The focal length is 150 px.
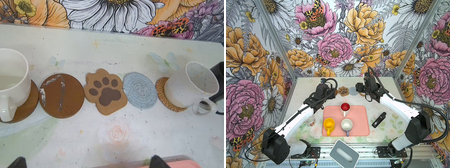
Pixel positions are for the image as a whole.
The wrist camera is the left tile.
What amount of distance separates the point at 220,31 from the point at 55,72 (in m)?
0.718

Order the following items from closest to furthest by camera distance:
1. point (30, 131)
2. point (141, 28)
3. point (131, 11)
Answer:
point (30, 131)
point (131, 11)
point (141, 28)

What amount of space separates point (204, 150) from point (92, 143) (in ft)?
0.967

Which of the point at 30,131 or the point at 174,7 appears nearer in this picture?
the point at 30,131

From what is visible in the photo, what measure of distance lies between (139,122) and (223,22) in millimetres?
562

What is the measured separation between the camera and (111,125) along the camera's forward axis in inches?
14.24

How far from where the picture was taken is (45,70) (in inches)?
14.49

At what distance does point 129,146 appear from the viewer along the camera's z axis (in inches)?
13.89

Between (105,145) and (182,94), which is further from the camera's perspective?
(182,94)

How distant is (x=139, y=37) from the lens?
0.566 meters

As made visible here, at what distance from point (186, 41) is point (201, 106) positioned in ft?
0.914

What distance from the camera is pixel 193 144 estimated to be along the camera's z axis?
418 millimetres

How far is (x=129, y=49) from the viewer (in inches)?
20.27

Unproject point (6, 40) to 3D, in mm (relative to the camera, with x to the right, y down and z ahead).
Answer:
(-295, -114, 368)

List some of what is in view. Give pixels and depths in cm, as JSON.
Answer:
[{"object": "bare brown disc", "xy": [61, 95], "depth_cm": 33.9}]

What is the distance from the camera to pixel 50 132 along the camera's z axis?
302mm

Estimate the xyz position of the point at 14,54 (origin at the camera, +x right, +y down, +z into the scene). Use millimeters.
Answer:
(-178, -51, 241)

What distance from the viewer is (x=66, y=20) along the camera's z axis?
1.536 feet
